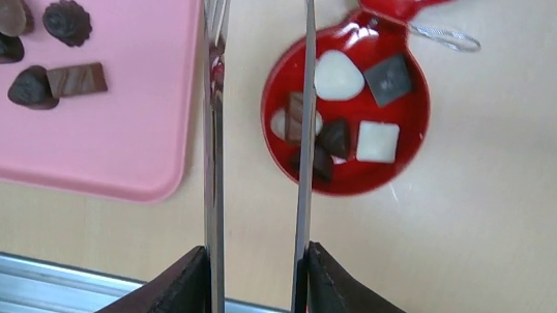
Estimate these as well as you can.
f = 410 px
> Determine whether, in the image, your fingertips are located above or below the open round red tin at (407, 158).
below
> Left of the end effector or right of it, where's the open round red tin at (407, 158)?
right
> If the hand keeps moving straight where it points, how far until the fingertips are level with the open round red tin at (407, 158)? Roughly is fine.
roughly 12 centimeters
